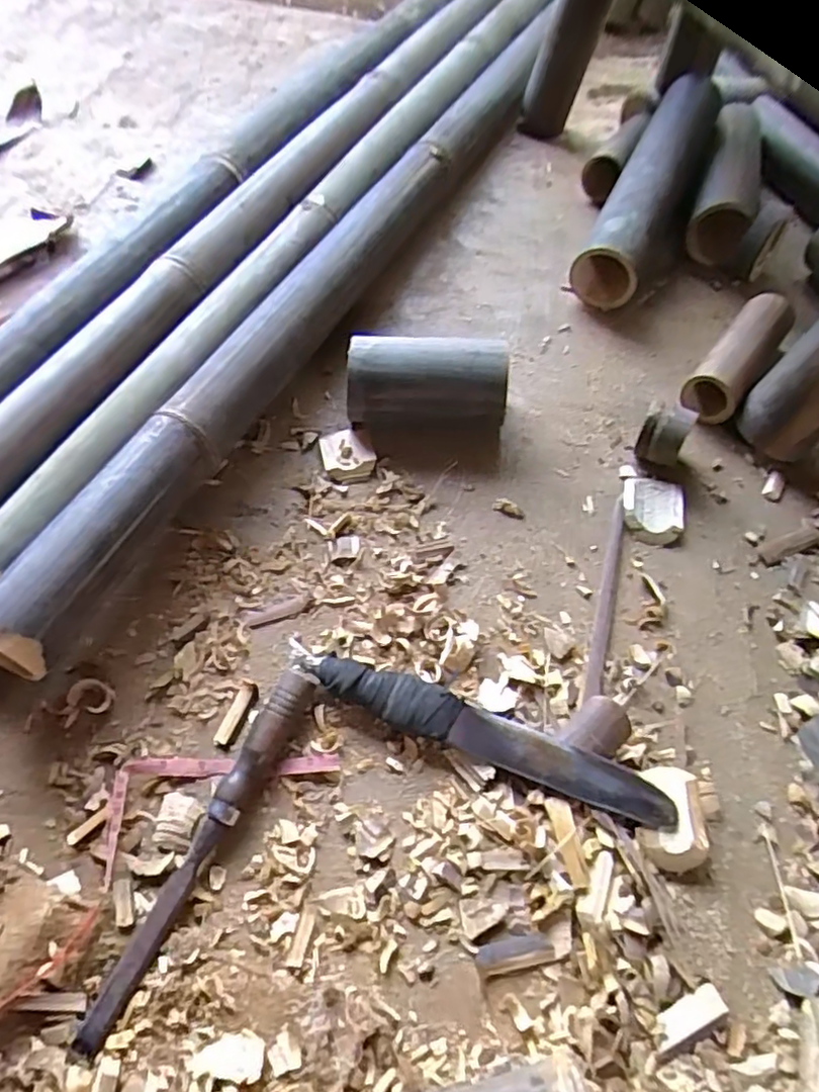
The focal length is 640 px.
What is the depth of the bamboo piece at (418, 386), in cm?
58.2
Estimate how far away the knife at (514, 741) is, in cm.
45.1
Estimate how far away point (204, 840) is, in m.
0.399
